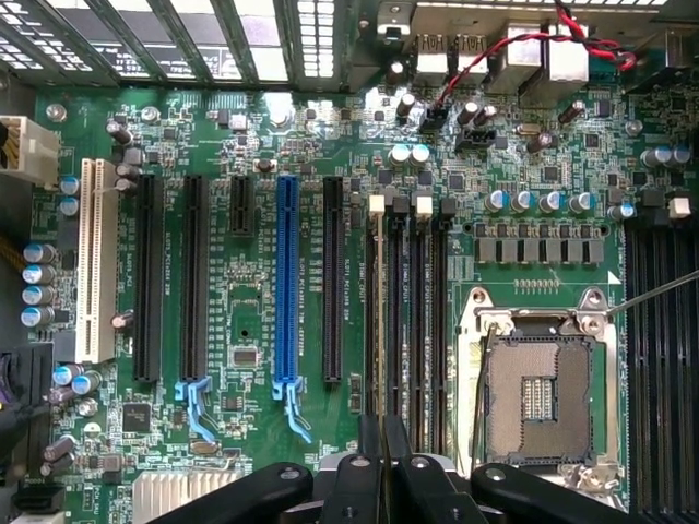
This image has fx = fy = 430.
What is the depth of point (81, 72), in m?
0.185
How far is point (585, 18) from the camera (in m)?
0.176
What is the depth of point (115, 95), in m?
0.197
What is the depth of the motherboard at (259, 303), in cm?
19.7
